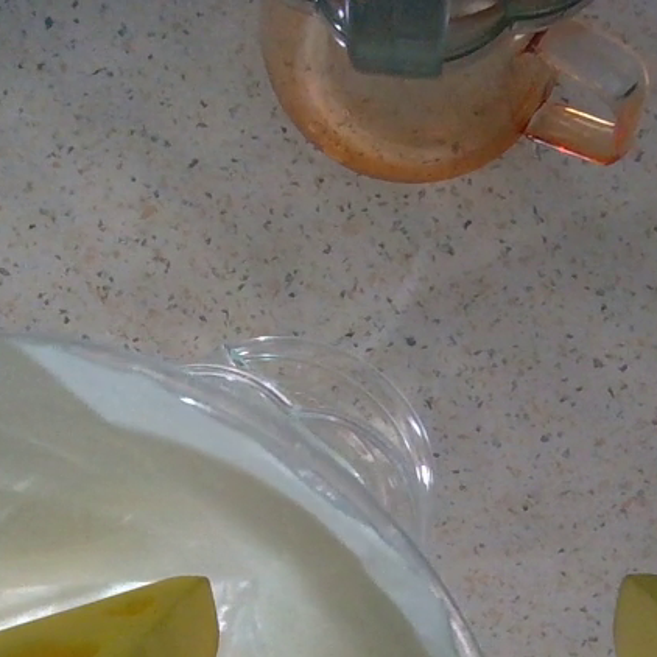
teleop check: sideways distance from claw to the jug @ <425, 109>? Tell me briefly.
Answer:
I'd say 0.5 cm right.
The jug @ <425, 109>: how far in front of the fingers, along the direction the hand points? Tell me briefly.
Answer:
I'd say 17.4 cm.
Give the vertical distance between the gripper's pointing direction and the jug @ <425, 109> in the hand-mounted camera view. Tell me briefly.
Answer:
A correction of 6.3 cm up.
